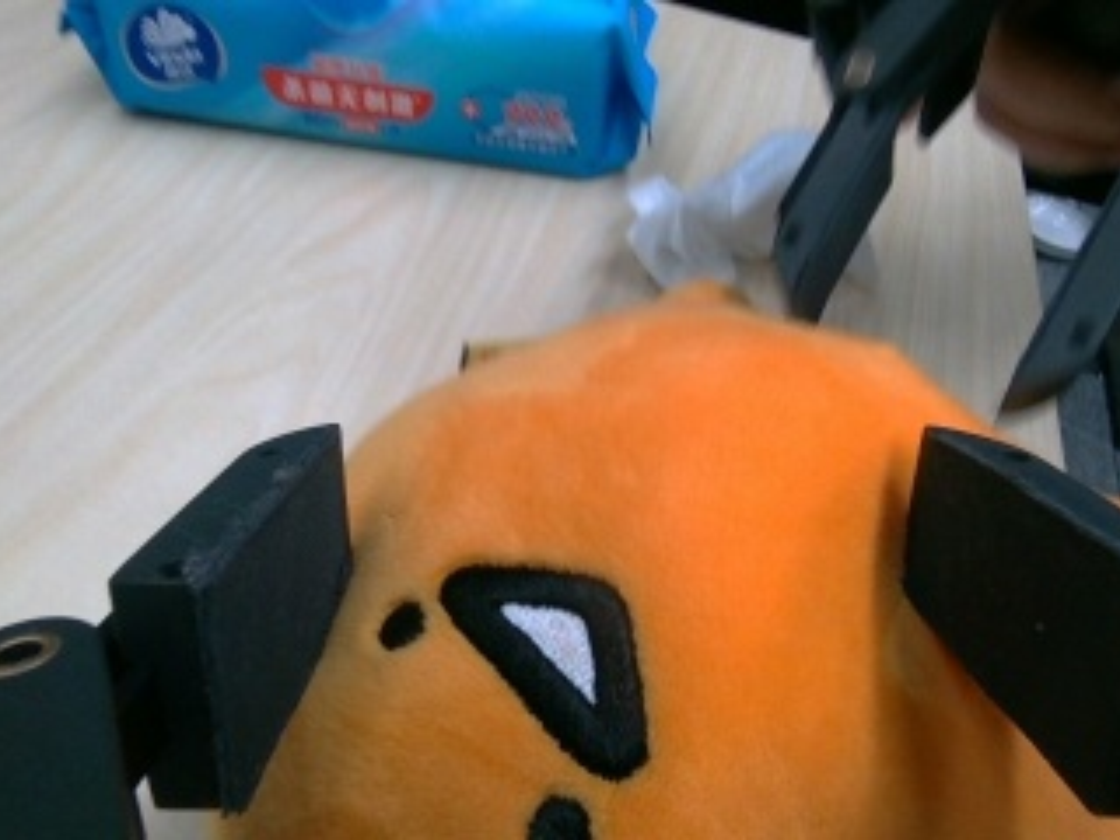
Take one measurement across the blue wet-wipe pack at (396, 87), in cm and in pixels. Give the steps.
Real size ≈ 20.1 cm
Endpoints: (110, 87), (652, 87)
Size in pixels = 652 - 110 = 542 px
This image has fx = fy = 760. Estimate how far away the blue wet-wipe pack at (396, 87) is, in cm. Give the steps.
Depth = focal length · real size / size in pixels = 760 · 20.1 / 542 = 28.2 cm
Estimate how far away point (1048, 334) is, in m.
0.12
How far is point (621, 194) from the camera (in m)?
0.30
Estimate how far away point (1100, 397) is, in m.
1.23
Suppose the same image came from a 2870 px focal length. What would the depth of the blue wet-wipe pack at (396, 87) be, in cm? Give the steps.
Depth = focal length · real size / size in pixels = 2870 · 20.1 / 542 = 106.4 cm
